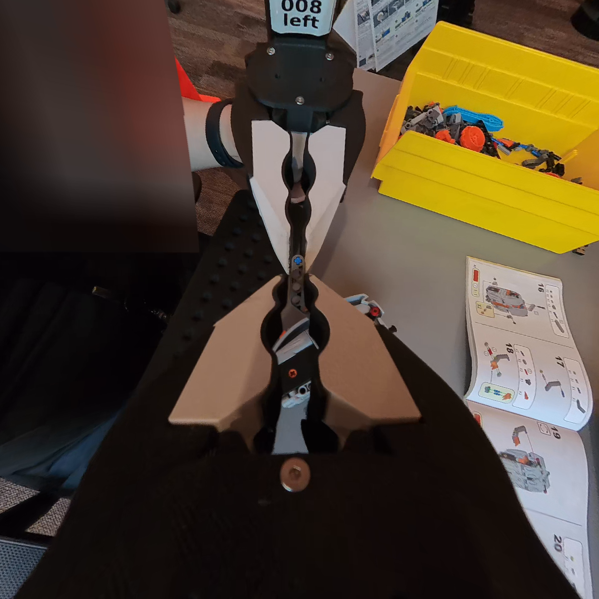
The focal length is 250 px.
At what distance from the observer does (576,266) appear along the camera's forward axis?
34.3 cm

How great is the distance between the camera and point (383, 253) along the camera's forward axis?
328 millimetres

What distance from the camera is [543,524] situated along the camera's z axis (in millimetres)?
240

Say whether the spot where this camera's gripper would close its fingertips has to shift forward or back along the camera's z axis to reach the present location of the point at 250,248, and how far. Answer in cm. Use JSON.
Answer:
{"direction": "forward", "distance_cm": 13.9}

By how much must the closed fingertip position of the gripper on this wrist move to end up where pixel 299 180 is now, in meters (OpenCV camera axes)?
(0.001, -0.087, 0.058)

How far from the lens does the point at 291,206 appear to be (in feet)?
1.062

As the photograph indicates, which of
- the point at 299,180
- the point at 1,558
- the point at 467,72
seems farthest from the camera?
the point at 467,72

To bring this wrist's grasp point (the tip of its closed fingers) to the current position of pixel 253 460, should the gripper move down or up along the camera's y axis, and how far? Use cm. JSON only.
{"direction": "down", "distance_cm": 4.7}

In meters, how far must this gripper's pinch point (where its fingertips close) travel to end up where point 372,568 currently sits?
0.127

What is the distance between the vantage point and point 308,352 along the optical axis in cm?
22.0

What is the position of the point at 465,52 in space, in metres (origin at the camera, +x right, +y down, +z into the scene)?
(0.224, -0.333, 0.340)

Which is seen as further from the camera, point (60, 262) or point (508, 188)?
point (508, 188)

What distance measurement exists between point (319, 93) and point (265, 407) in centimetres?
19.6

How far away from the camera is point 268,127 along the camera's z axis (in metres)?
0.165

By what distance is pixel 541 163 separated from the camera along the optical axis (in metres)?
0.394

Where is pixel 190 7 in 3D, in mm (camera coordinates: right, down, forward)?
(-696, -1859, 1599)

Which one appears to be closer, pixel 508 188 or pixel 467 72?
pixel 508 188

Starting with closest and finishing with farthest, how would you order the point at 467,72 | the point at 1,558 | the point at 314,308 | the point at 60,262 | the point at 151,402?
the point at 151,402 < the point at 314,308 < the point at 60,262 < the point at 1,558 < the point at 467,72

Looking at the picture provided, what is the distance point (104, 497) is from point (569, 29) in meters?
3.327

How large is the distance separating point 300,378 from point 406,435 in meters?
0.157

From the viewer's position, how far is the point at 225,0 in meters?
1.653

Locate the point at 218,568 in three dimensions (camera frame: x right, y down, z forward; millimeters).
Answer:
(-13, 42, 39)

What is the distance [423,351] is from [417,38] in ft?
5.111

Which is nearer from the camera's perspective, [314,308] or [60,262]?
[314,308]

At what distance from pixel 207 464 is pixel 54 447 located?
1.253 feet

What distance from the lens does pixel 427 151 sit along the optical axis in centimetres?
27.1

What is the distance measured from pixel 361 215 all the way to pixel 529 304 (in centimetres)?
24.0
